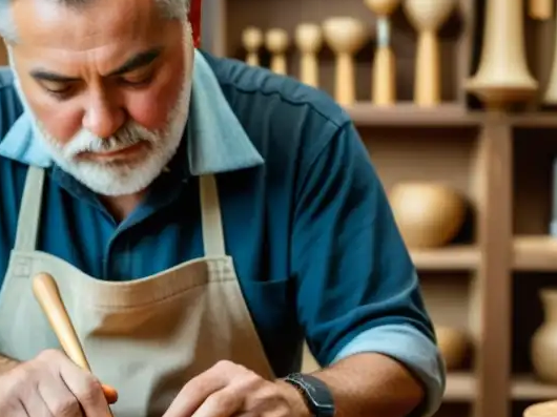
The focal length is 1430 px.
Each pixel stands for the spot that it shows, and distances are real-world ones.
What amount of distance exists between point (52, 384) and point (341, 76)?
267cm

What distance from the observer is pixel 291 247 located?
233cm

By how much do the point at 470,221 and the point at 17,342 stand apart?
8.14 feet

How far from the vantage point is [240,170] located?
2.32 metres

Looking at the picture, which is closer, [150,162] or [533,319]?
[150,162]

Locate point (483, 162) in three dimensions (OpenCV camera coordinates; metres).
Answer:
(0.61, -0.14, 4.26)

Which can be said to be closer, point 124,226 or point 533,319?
point 124,226

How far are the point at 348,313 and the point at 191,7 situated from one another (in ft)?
1.78

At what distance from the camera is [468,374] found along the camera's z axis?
4375 mm

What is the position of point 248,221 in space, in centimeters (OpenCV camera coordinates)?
(-5, 2, 232)

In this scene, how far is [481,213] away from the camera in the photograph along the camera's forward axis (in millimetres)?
4297

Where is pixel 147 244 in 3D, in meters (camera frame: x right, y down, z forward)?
(-0.21, 0.06, 2.29)

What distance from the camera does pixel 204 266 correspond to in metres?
2.28

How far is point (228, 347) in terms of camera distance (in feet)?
7.60

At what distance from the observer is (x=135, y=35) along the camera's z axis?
2.00 meters

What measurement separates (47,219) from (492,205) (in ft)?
7.23

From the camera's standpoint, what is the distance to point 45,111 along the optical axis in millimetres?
2076

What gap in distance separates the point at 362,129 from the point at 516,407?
0.98 meters

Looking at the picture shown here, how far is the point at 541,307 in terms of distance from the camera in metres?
4.55

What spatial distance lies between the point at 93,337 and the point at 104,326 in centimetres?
3

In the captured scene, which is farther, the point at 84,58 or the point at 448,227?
the point at 448,227
